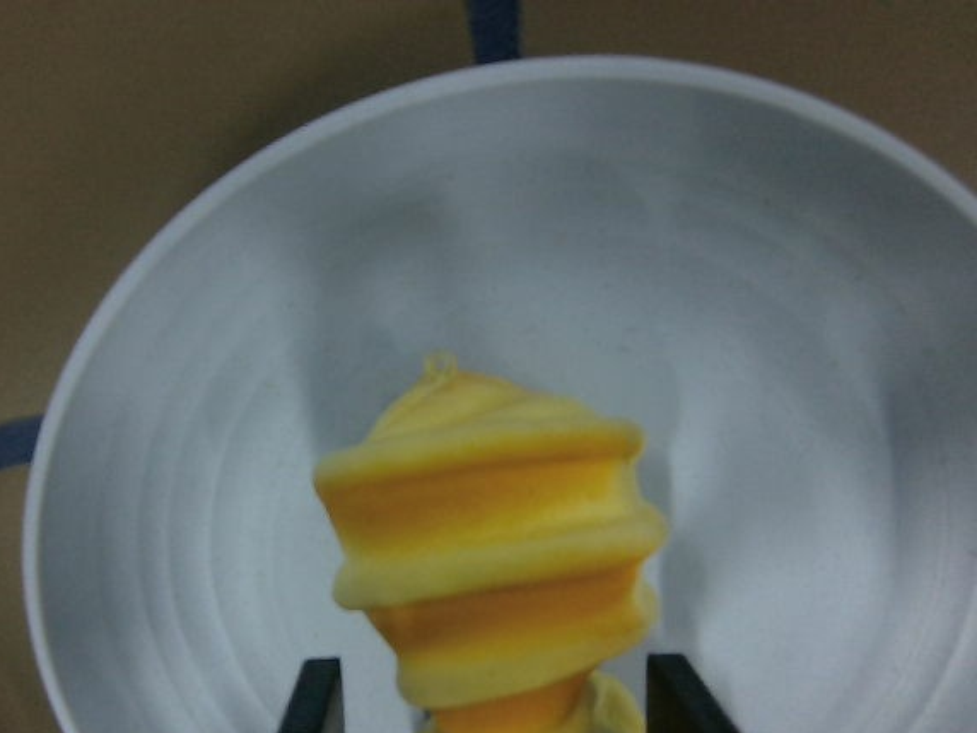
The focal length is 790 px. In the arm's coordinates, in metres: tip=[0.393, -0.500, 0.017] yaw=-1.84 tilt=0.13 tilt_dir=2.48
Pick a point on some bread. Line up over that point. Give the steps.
Bread: at (482, 532)
Spot straight below the gripper: (492, 696)
Offset right in the image ≈ -0.001 m
Offset up in the image ≈ 0.046 m
Image right, in the arm's axes = (cos(yaw), sin(yaw)) = (cos(-1.84), sin(-1.84)) = (-0.266, -0.964)
Image up, in the arm's axes = (-sin(yaw), cos(yaw)) = (0.964, -0.266)
Move = offset right × image right + offset up × image up = -0.001 × (-0.266, -0.964) + 0.046 × (0.964, -0.266) = (0.045, -0.011) m
New position = tip + move = (0.393, -0.500) + (0.045, -0.011) = (0.438, -0.511) m
Distance to move = √(0.045² + (-0.011)²) = 0.046 m
Lined up to begin with (within 0.02 m)? 0.046 ≥ 0.02, so no
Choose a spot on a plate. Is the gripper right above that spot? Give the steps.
Plate: at (193, 515)
Spot straight below the gripper: (492, 696)
Offset right in the image ≈ -0.062 m
Offset up in the image ≈ 0.034 m
Image right, in the arm's axes = (cos(yaw), sin(yaw)) = (cos(-1.84), sin(-1.84)) = (-0.266, -0.964)
Image up, in the arm's axes = (-sin(yaw), cos(yaw)) = (0.964, -0.266)
Move = offset right × image right + offset up × image up = -0.062 × (-0.266, -0.964) + 0.034 × (0.964, -0.266) = (0.049, 0.051) m
New position = tip + move = (0.393, -0.500) + (0.049, 0.051) = (0.442, -0.449) m
Distance to move = √(0.049² + 0.051²) = 0.071 m
Lined up (within 0.02 m)? 0.071 ≥ 0.02, so no
